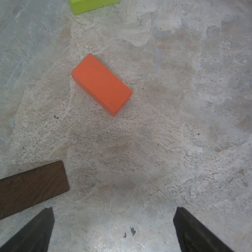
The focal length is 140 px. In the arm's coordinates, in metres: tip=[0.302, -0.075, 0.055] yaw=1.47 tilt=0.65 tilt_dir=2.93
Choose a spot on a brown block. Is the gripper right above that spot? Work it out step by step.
Brown block: pixel (24, 191)
Where the gripper would land: (109, 197)
Error right in the image ~ -0.076 m
Error up in the image ~ 0.009 m
Image right, in the arm's axes = (cos(yaw), sin(yaw)) = (cos(1.47), sin(1.47)) = (0.101, 0.995)
Image up, in the arm's axes = (-sin(yaw), cos(yaw)) = (-0.995, 0.101)
Move = error right * image right + error up * image up = -0.076 * (0.101, 0.995) + 0.009 * (-0.995, 0.101) = (-0.017, -0.075) m
Target = tip + move = (0.302, -0.075) + (-0.017, -0.075) = (0.285, -0.150) m
Length of the move = sqrt((-0.017)**2 + (-0.075)**2) = 0.077 m
Lined up (within 0.02 m)? 0.077 >= 0.02, so no
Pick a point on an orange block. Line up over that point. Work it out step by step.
Orange block: pixel (101, 84)
Where the gripper would land: (109, 197)
Error right in the image ~ -0.009 m
Error up in the image ~ 0.106 m
Image right, in the arm's axes = (cos(yaw), sin(yaw)) = (cos(1.47), sin(1.47)) = (0.101, 0.995)
Image up, in the arm's axes = (-sin(yaw), cos(yaw)) = (-0.995, 0.101)
Move = error right * image right + error up * image up = -0.009 * (0.101, 0.995) + 0.106 * (-0.995, 0.101) = (-0.106, 0.002) m
Target = tip + move = (0.302, -0.075) + (-0.106, 0.002) = (0.196, -0.073) m
Length of the move = sqrt((-0.106)**2 + 0.002**2) = 0.106 m
Lined up to begin with (within 0.02 m)? 0.106 >= 0.02, so no
